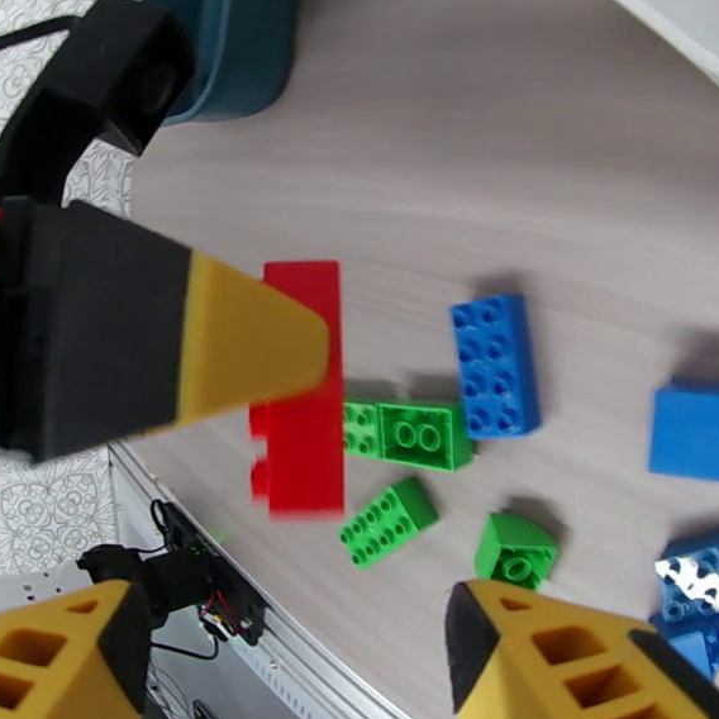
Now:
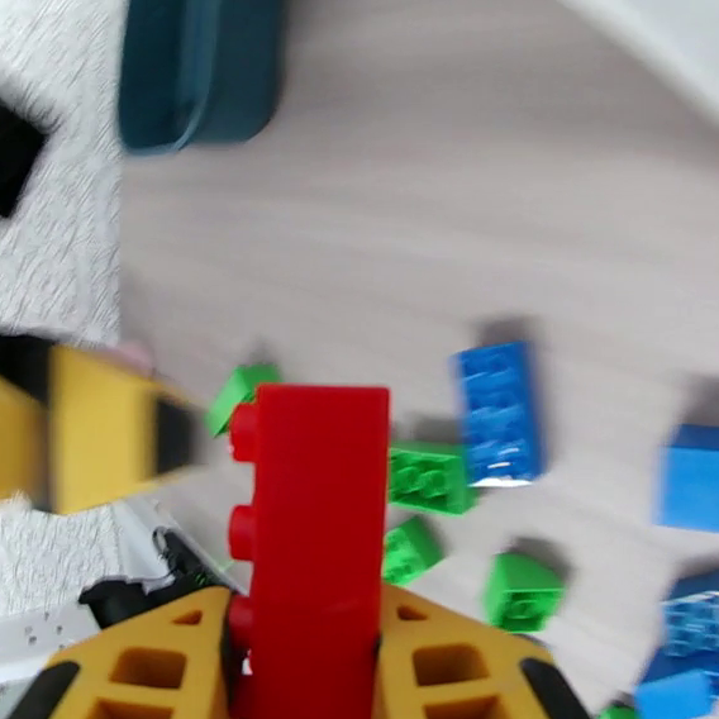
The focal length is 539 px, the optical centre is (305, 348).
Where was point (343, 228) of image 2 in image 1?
[346, 192]
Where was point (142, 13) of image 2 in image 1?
out of view
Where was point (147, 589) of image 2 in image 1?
[143, 558]
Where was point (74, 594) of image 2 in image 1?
[70, 571]
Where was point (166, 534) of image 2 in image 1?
[163, 509]
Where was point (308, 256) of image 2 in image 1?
[312, 221]
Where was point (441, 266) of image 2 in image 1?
[438, 225]
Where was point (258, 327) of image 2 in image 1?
hidden
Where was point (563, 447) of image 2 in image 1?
[557, 402]
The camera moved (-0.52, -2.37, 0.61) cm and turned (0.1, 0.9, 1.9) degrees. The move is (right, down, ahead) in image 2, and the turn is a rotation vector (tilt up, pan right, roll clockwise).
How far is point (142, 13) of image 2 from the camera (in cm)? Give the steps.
In image 1: out of view, so can't triangulate
Estimated depth ≈ 37.5 cm
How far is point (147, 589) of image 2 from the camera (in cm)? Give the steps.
In image 1: (143, 558)
Lens distortion: too large to triangulate
Estimated depth ≈ 47.4 cm
